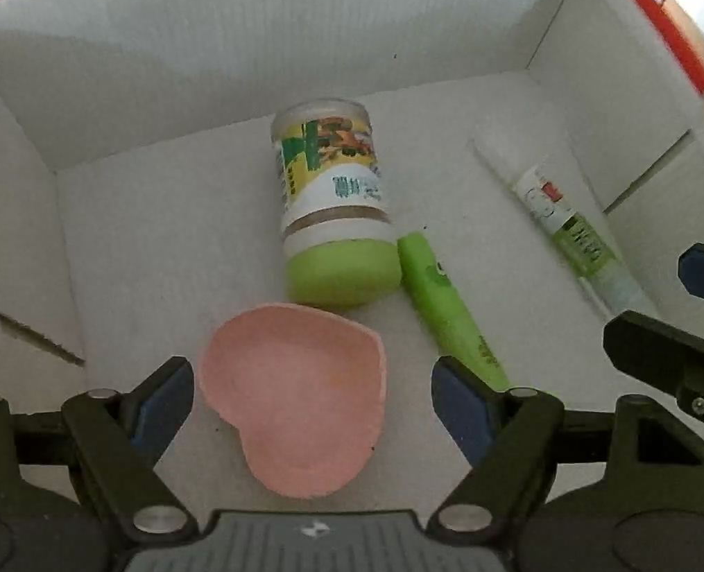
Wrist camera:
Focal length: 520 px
How far does the camera sit from the surface at (528, 426), in inches? Tell me briefly.
Its depth is about 4 inches.
Which one's further back, the surface at (93, 559) or the surface at (182, 148)? Tell me briefly.
The surface at (182, 148).
The surface at (492, 54) vs the surface at (48, 139): is the first one farther from the camera?
yep
Depth estimate for the surface at (439, 453), please. Use inches. Tell me briefly.
8 inches.
Please report the distance between the lens and the surface at (299, 466). Use inches. Tell me briefly.
The depth is 7 inches.
